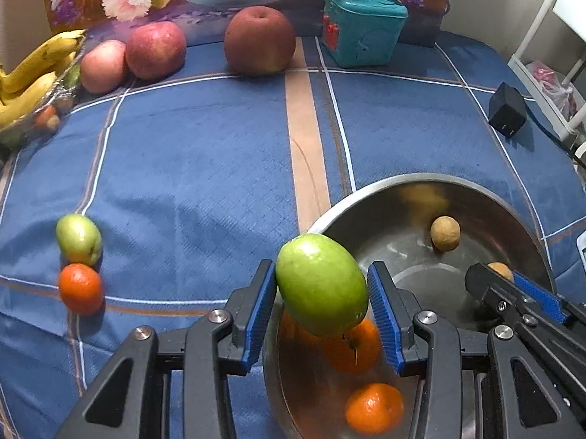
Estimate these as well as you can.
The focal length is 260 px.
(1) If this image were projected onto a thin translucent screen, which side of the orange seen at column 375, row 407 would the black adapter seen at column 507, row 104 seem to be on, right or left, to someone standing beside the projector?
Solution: right
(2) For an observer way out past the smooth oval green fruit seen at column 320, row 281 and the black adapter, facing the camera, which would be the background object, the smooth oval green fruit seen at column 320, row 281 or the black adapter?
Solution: the smooth oval green fruit
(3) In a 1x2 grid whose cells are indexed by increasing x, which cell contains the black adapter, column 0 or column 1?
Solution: column 1
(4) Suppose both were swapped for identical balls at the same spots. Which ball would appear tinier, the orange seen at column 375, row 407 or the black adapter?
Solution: the black adapter
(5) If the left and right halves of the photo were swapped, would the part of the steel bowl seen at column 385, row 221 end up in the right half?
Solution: no
